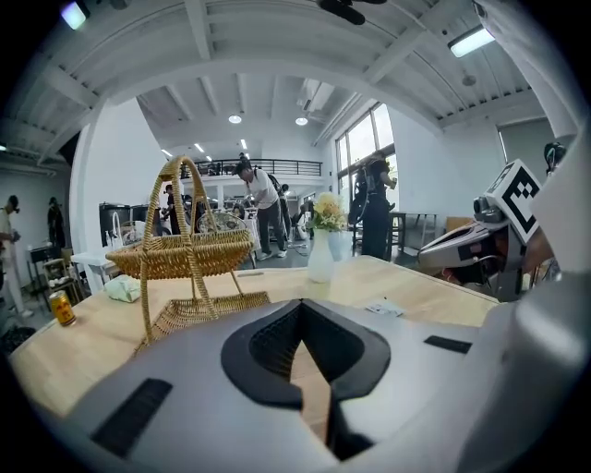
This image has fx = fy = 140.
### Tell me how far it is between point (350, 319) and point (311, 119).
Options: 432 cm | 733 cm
733 cm

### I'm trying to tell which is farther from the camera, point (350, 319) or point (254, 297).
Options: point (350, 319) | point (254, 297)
point (254, 297)

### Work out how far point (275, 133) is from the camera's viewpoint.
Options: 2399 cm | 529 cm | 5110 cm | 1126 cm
529 cm

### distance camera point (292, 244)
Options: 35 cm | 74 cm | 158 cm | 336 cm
336 cm

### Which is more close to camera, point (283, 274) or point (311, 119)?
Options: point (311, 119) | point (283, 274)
point (283, 274)

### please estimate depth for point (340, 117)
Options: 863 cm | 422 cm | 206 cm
422 cm

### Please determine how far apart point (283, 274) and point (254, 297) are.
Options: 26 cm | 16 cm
26 cm

